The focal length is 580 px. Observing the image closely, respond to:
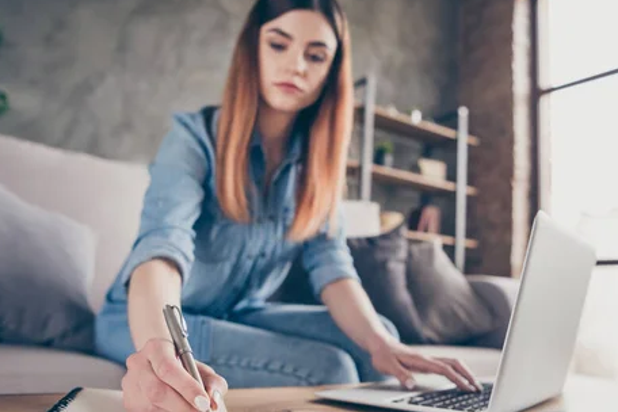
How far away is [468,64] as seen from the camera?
415 cm

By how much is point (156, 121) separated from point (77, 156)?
1527mm

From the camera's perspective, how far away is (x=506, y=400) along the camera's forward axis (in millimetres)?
629

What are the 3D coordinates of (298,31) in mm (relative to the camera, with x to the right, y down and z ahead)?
(-21, -366, 1231)

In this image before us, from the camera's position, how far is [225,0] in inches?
130

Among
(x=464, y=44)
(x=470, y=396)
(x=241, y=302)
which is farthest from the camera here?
(x=464, y=44)

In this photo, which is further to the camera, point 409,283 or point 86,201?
point 409,283

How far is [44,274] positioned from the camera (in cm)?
117

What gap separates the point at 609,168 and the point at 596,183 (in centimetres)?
11

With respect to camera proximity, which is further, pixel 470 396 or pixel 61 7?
pixel 61 7

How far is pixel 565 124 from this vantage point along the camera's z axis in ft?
12.1

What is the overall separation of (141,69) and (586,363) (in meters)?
2.97

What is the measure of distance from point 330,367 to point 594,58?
10.8ft

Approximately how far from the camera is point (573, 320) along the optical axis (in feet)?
2.72

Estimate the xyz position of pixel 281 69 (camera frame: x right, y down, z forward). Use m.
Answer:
(-0.06, -0.29, 1.23)

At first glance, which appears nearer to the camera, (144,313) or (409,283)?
(144,313)

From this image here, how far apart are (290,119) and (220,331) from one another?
1.83 feet

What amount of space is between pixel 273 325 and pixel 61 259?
1.51ft

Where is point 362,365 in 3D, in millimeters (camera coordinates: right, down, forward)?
(106, 314, 1135)

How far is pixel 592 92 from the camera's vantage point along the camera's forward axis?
349 cm

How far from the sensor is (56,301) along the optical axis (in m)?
1.16

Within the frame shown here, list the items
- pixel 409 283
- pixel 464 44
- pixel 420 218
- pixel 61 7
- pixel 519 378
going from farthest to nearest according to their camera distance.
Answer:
1. pixel 464 44
2. pixel 420 218
3. pixel 61 7
4. pixel 409 283
5. pixel 519 378

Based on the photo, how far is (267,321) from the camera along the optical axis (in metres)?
1.26
